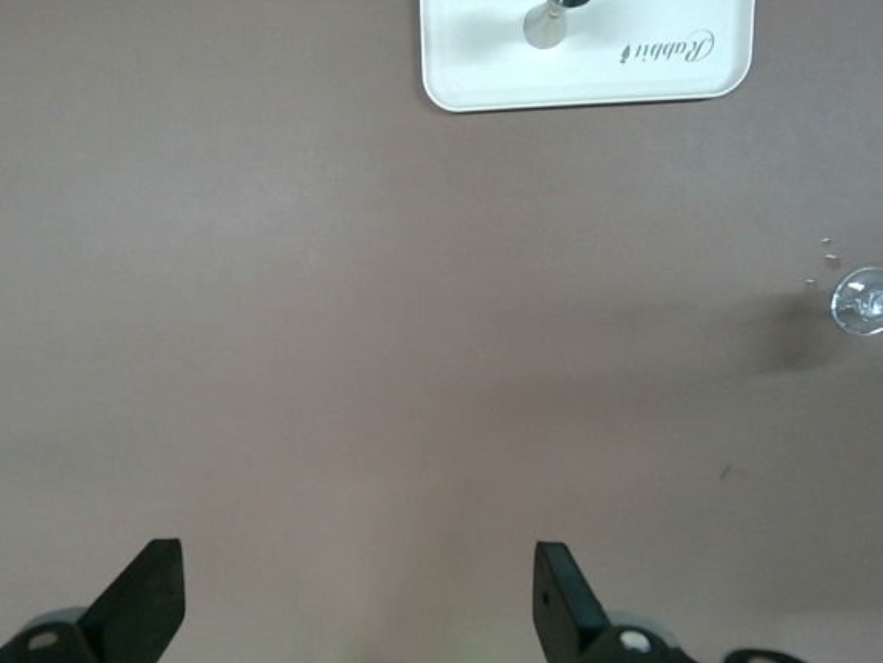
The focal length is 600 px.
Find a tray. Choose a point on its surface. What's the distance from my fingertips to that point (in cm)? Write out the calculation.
Where the fingertips would meet: pixel (358, 578), depth ≈ 16.4 cm
Tray: pixel (666, 77), depth ≈ 56.6 cm
Ahead = object depth - fingertip depth = 56.6 - 16.4 = 40.2 cm
Right of the fingertips ≈ 27.0 cm
Down from the fingertips ≈ -32.6 cm
Straight-line distance = √(ahead² + right² + down²) = √(40.2² + 27.0² + (-32.6)²) = 58.4 cm
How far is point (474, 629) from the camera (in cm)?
68.5
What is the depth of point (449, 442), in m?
0.644
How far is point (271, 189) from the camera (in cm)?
60.3
